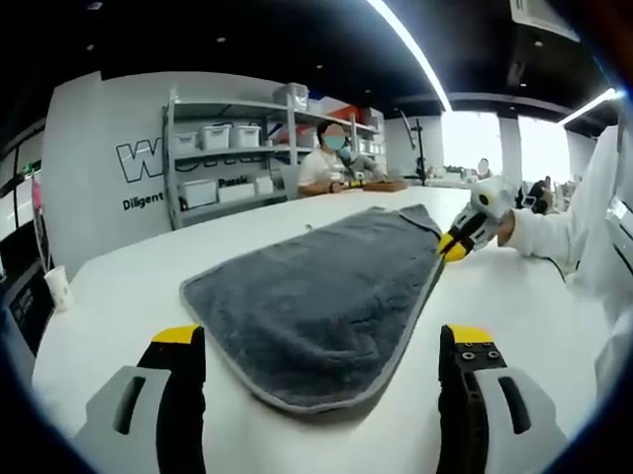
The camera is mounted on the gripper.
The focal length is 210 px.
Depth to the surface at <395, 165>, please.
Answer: 604.8 centimetres from the camera.
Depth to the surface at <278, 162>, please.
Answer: 308.4 centimetres from the camera.
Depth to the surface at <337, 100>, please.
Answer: 412.7 centimetres from the camera.
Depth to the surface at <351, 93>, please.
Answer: 381.1 centimetres from the camera.
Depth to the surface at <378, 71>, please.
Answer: 285.2 centimetres from the camera.
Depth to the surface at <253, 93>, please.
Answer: 253.2 centimetres from the camera.
